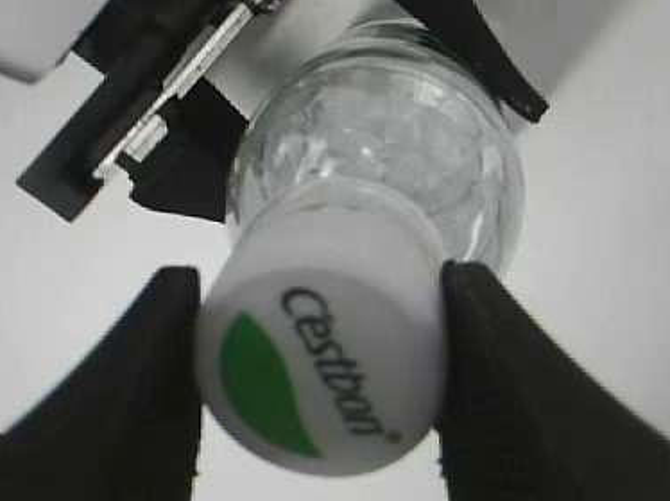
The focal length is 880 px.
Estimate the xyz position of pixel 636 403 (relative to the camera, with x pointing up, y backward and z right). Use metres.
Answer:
(-0.048, -0.290, 0.096)

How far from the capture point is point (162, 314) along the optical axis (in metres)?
0.103

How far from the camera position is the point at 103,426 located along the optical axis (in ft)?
0.271

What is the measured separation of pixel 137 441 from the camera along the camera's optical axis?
3.38 inches

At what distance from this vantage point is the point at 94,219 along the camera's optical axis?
1.010 ft

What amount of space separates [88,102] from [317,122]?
0.284ft

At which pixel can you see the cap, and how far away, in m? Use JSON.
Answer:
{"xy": [319, 371], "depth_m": 0.105}

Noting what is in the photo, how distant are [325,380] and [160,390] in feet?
0.066

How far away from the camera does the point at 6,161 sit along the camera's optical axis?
1.007 feet

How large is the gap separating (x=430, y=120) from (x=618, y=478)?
8.1cm

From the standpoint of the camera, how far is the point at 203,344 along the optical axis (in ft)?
0.348

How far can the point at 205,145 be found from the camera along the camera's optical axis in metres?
0.213

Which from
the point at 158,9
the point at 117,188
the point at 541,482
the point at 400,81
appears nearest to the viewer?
the point at 541,482

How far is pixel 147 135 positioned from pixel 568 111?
12.7 centimetres

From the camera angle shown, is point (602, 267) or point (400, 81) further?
point (602, 267)

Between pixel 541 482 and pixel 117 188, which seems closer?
pixel 541 482

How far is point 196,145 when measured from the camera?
211mm

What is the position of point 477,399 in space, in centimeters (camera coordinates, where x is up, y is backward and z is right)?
(-1.7, -10.1, 1.6)
